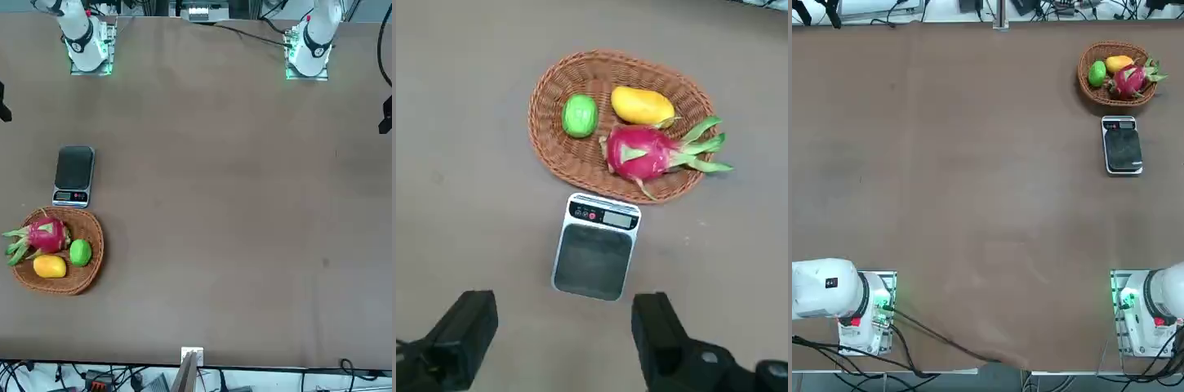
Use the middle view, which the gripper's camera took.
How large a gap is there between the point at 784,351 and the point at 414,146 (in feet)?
2.920

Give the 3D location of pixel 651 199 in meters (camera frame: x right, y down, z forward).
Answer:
(0.108, 0.005, 0.580)

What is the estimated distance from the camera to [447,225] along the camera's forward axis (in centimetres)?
65.0

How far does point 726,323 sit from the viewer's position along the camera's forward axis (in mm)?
668

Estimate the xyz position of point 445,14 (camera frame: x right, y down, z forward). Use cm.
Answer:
(-28.8, -35.7, 61.5)

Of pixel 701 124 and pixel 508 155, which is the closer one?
pixel 701 124

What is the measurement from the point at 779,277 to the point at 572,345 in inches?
18.04

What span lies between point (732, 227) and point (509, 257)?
0.466 metres

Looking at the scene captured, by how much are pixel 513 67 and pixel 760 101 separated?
493 mm

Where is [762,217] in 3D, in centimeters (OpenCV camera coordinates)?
(34.8, 4.3, 64.6)

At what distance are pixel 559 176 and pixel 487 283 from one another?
0.936ft

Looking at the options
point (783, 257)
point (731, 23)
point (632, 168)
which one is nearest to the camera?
point (632, 168)

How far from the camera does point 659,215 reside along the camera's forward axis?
2.120 feet

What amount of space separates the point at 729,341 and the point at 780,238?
0.799 feet

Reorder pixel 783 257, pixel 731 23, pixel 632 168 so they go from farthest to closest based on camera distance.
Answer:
pixel 783 257
pixel 731 23
pixel 632 168

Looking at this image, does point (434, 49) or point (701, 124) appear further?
point (434, 49)

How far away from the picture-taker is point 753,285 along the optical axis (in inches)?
25.97

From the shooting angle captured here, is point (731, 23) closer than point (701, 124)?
No

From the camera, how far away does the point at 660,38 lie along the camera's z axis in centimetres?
61.6

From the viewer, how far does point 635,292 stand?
0.661m

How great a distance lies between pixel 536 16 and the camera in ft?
2.016

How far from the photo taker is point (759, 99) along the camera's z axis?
0.625 metres

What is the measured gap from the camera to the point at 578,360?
0.674 m
